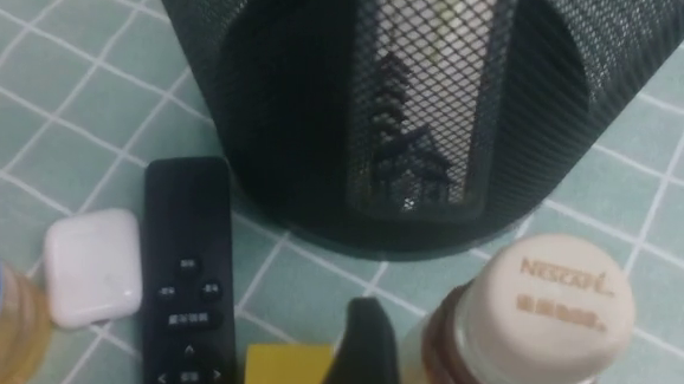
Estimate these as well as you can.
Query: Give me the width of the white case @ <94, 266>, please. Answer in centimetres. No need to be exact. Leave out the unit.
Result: 4
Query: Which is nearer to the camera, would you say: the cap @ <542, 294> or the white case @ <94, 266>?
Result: cap
